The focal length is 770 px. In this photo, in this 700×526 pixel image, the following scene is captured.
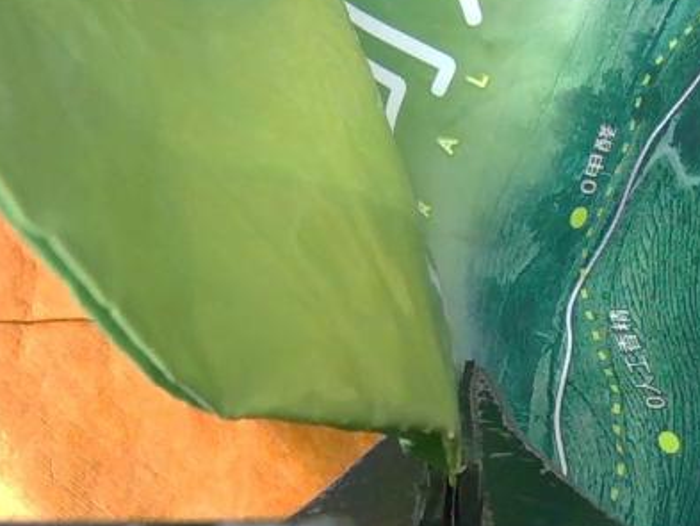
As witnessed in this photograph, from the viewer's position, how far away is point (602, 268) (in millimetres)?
167

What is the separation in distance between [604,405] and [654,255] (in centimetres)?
3.7

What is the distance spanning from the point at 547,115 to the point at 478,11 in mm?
25

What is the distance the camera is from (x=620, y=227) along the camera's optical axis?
0.17 meters

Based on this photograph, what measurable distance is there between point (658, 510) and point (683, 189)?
0.07 metres

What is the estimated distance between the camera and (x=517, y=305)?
0.516 feet

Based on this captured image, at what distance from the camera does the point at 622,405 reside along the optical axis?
0.17 m

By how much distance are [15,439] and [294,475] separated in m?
0.10

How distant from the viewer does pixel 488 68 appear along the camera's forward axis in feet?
0.50

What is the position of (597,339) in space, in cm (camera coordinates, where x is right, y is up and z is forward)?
(5.5, -1.7, 16.6)

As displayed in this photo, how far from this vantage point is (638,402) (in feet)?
0.55

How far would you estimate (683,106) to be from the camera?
0.538ft

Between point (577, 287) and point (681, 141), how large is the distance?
0.137ft

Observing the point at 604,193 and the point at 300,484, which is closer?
the point at 604,193

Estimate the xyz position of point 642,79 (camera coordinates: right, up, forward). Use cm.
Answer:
(6.2, 3.9, 15.8)

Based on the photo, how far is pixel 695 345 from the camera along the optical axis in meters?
0.17

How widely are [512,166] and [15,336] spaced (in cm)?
21.6

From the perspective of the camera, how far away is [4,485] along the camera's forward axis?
27.1 cm

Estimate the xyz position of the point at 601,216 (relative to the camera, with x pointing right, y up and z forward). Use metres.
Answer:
(0.055, 0.010, 0.164)
